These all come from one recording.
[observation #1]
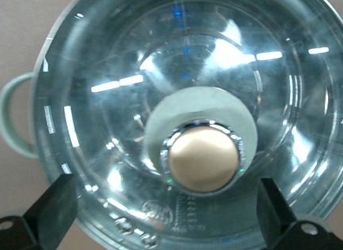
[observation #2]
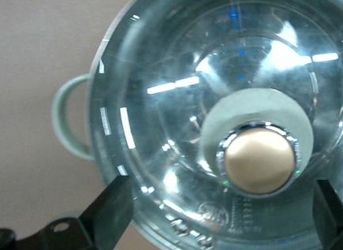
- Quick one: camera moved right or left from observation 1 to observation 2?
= left
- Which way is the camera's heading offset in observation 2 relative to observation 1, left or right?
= left
